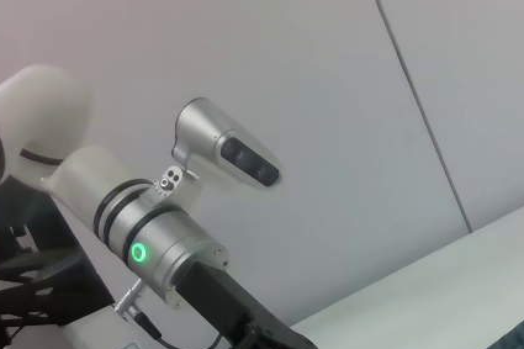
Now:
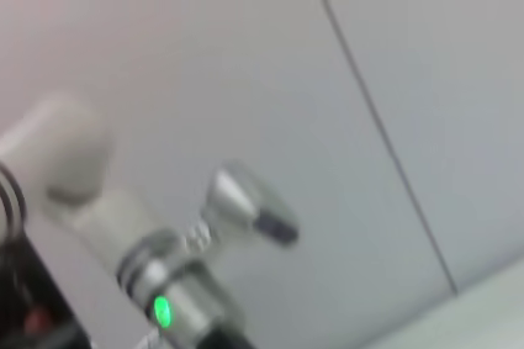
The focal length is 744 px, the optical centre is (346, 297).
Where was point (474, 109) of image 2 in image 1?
[502, 35]
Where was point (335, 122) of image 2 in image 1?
[356, 43]
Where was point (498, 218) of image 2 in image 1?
[520, 153]
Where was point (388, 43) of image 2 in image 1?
out of view
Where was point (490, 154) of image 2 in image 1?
[515, 84]
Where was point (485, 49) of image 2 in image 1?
out of view
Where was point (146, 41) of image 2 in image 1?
out of view
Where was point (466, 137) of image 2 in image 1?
[492, 65]
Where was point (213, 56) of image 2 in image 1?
out of view
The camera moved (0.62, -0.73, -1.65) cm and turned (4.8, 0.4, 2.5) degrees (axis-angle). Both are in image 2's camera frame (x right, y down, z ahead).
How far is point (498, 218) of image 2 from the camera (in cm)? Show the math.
Match in image 1: (520, 153)
Lens distortion: small
With the camera's turn undone = (520, 153) rotated by (-4.8, -0.4, -2.5) degrees = (507, 210)
Disparity in x = 507 - 498 = 9 px, too small to triangulate
Depth by eye ≈ 90.1 cm
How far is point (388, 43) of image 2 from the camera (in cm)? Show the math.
Match in image 1: out of view, so can't triangulate
Depth by eye ≈ 82.8 cm
